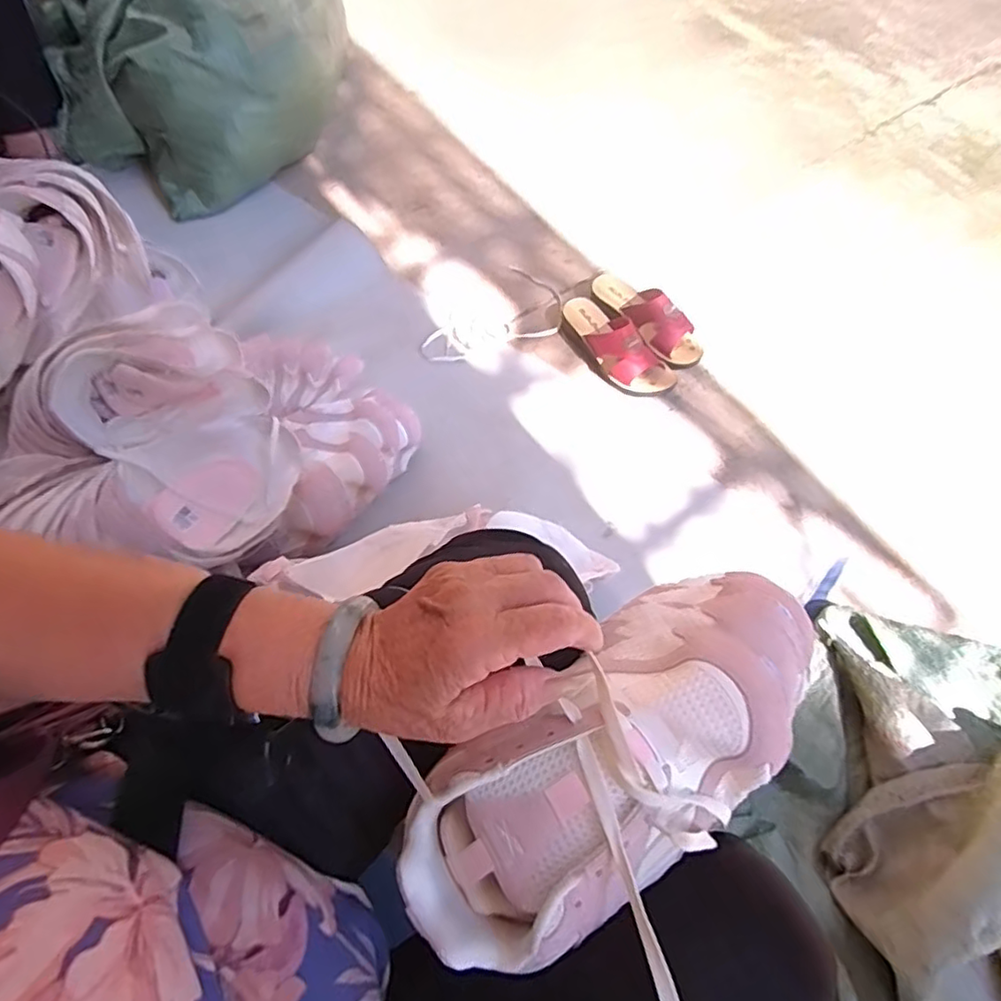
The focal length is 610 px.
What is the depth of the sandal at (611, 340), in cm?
98.7
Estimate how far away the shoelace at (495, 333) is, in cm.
104.4
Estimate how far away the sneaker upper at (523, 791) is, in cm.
33.3
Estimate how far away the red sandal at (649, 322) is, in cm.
101.8
